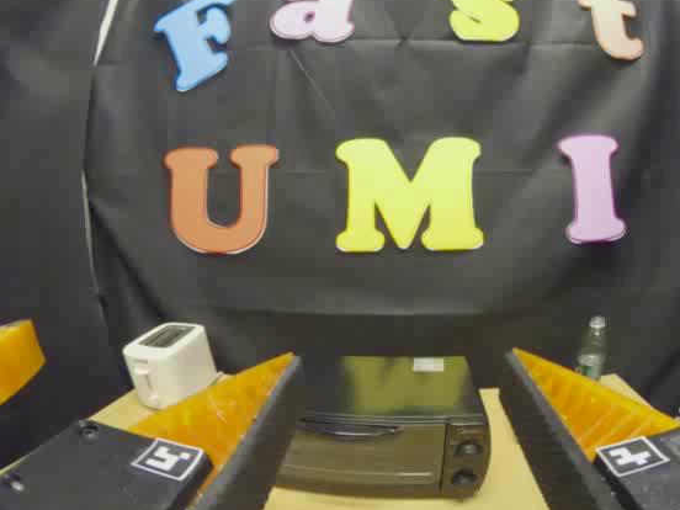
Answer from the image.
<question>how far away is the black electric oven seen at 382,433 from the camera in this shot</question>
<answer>44.5 centimetres</answer>
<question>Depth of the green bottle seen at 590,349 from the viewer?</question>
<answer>66.9 centimetres</answer>
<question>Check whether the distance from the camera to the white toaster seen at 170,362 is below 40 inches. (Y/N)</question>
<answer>Y</answer>
